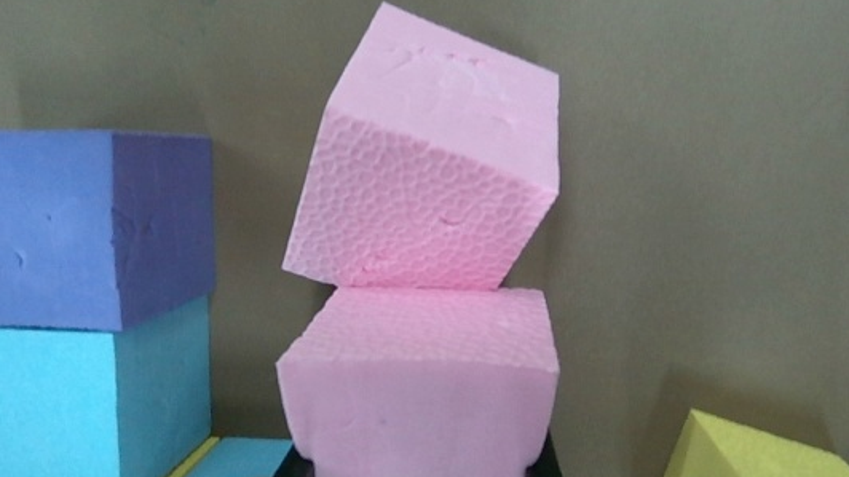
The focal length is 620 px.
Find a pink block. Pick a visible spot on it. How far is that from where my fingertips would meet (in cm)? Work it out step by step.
Where the fingertips would meet: pixel (425, 475), depth ≈ 16.4 cm
Pink block: pixel (433, 182), depth ≈ 14.9 cm
Forward = object depth - fingertip depth = 14.9 - 16.4 = -1.5 cm
Right of the fingertips ≈ 0.3 cm
Down from the fingertips ≈ -7.6 cm
Straight-line distance = sqrt(forward^2 + right^2 + down^2) = sqrt((-1.5)^2 + 0.3^2 + (-7.6)^2) = 7.8 cm
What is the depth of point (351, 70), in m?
0.150
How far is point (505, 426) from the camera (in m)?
0.132
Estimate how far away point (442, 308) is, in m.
0.158
